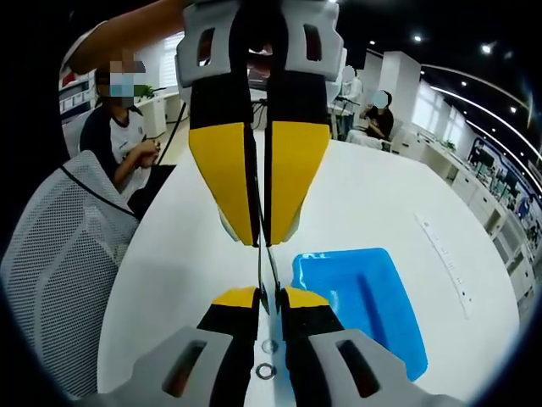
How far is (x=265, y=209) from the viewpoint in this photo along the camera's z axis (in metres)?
0.067

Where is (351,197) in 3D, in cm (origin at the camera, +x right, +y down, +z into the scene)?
(16.6, -2.2, 35.6)

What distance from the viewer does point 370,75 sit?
2.880 meters

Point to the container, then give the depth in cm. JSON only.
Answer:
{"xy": [356, 296], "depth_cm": 18.5}

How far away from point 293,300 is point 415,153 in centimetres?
322.2

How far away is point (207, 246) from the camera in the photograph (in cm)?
22.6

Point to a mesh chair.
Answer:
[59, 255]

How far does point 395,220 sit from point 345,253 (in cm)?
22.7

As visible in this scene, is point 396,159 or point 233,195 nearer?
point 233,195

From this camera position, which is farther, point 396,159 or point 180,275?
point 396,159

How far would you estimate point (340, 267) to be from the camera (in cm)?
18.6

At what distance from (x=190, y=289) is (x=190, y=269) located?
0.028 m

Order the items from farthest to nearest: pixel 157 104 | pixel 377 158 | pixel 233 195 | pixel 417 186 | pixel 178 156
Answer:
pixel 157 104
pixel 178 156
pixel 377 158
pixel 417 186
pixel 233 195

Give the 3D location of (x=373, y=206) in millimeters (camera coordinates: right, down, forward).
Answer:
(216, -2, 341)

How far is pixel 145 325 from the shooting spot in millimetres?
126

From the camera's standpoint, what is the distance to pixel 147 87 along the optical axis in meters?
2.315

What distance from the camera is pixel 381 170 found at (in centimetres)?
50.0

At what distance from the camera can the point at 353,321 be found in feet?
0.523

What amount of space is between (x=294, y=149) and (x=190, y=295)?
19.1 cm
